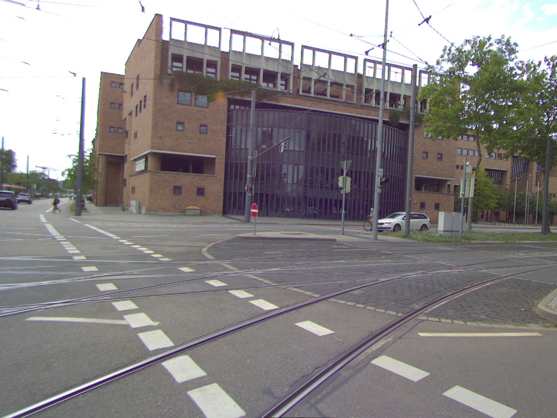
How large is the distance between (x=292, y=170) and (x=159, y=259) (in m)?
30.2

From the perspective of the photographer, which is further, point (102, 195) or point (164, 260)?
point (102, 195)

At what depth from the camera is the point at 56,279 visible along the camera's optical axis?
6.73m

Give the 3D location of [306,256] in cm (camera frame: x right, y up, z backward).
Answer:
(87, -139, -1038)

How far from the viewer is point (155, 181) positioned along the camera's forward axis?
37.1 meters

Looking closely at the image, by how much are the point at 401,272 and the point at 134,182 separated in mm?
40063

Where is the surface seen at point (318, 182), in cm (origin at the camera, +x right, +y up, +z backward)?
(449, 293, -3847)

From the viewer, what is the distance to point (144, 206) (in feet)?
123

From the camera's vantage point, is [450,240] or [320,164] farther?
[320,164]

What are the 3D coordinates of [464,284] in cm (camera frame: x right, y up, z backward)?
(406, -158, -726)

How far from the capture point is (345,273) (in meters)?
7.91

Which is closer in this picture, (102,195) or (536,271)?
(536,271)

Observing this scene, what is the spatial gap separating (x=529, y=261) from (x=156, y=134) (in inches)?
1366

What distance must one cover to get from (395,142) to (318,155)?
473 inches

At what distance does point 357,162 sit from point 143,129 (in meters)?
24.4

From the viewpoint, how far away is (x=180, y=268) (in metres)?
8.08

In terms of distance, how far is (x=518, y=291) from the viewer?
260 inches

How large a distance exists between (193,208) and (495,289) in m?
33.0

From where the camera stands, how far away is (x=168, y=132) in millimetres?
37242

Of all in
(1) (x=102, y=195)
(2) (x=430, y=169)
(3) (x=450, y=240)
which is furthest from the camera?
(1) (x=102, y=195)

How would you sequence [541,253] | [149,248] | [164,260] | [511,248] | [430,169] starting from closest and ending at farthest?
[164,260] → [149,248] → [541,253] → [511,248] → [430,169]

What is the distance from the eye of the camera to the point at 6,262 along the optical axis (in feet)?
26.5

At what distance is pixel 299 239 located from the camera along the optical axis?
594 inches
